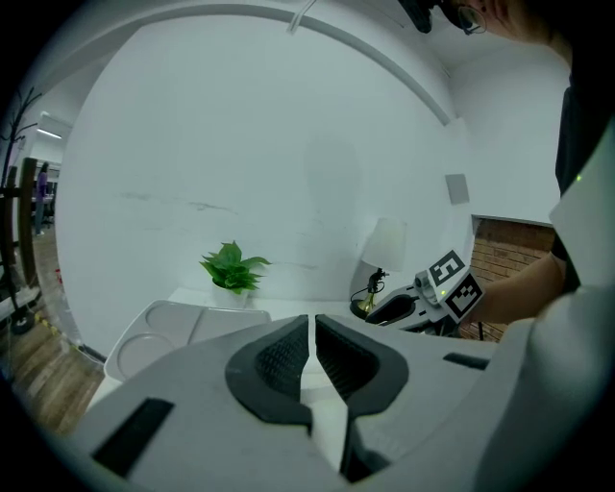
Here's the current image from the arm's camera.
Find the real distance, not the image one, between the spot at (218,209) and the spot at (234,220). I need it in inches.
2.6
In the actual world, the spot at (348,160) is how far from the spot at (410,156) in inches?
17.2
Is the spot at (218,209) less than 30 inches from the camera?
Yes.
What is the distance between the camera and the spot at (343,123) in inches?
18.9
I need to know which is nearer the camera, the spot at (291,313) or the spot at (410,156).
spot at (291,313)
